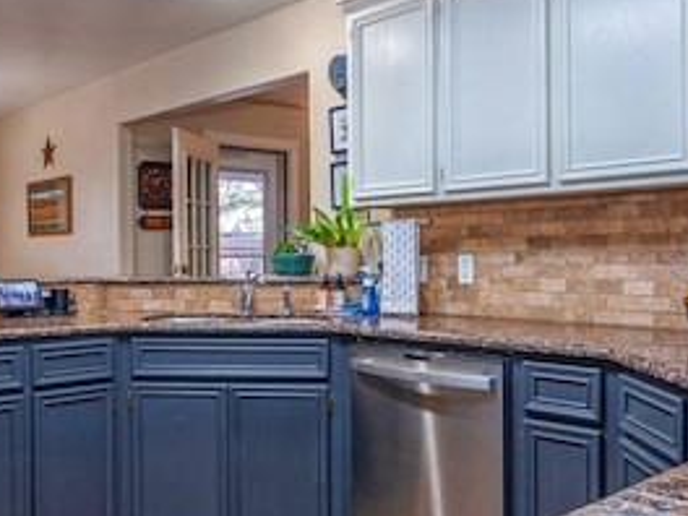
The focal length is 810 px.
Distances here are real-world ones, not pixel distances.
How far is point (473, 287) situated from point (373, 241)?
1.65 feet

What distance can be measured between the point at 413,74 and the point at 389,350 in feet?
3.46

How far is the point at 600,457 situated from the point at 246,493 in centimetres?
126

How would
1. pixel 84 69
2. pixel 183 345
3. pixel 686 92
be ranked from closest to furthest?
pixel 686 92
pixel 183 345
pixel 84 69

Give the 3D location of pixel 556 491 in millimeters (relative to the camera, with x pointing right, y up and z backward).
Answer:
(566, -633, -2286)

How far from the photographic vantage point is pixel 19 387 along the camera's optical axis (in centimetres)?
257

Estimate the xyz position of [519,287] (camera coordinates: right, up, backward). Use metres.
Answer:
(0.65, -0.11, -3.13)

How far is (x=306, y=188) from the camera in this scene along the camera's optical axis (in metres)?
6.35

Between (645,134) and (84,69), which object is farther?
(84,69)

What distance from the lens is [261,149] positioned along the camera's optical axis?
581 centimetres

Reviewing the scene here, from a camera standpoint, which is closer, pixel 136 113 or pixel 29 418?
pixel 29 418

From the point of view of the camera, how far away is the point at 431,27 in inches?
116

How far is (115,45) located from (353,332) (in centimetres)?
269

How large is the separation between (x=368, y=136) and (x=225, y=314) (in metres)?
0.95

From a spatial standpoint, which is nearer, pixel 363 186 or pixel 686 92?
pixel 686 92

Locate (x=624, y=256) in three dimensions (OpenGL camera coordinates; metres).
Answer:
(0.93, 0.01, -2.86)

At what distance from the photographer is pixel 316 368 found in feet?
9.34

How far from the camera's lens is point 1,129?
22.2ft

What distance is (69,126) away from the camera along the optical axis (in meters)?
5.78

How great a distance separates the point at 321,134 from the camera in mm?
3755

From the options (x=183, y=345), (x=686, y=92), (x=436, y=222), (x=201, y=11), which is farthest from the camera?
(x=201, y=11)

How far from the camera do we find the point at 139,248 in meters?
5.31

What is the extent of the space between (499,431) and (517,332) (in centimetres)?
34
